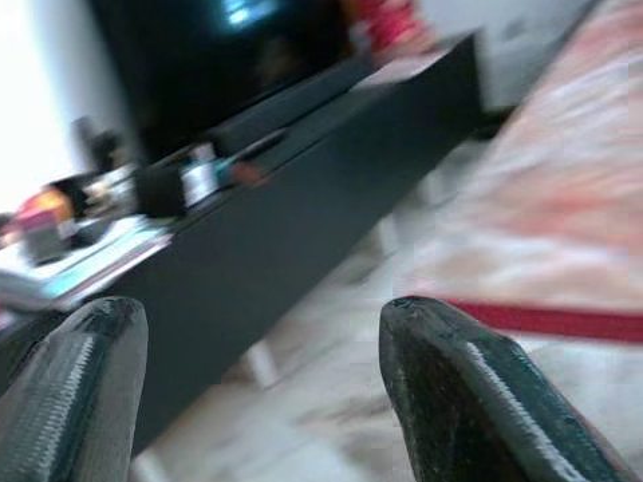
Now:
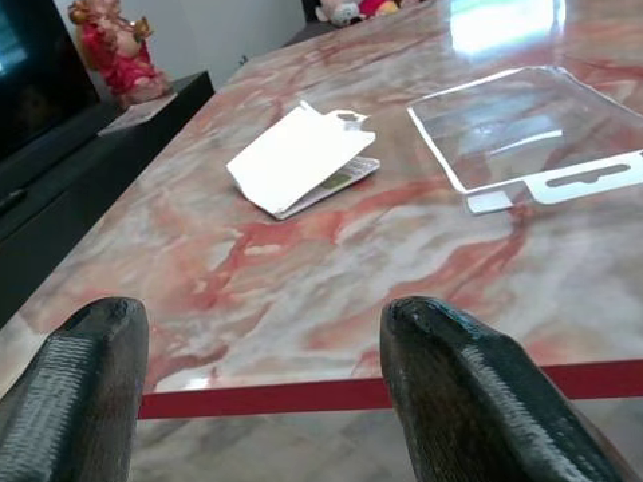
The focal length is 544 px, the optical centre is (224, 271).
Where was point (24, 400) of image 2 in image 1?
on the gripper
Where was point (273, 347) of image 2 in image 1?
out of view
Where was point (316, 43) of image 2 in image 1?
out of view
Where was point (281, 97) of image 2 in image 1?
out of view
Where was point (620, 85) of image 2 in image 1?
out of view
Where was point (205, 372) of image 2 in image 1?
out of view
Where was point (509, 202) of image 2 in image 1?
out of view
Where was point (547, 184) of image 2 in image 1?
out of view
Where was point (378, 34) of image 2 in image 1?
out of view
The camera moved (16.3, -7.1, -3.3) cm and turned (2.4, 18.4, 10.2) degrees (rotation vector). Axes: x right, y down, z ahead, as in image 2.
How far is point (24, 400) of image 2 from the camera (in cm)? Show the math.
Match in image 1: it moves with the camera, so can't triangulate
Depth ≈ 6.3 cm
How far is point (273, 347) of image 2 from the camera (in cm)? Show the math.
Match in image 1: out of view, so can't triangulate
Depth ≈ 25.9 cm
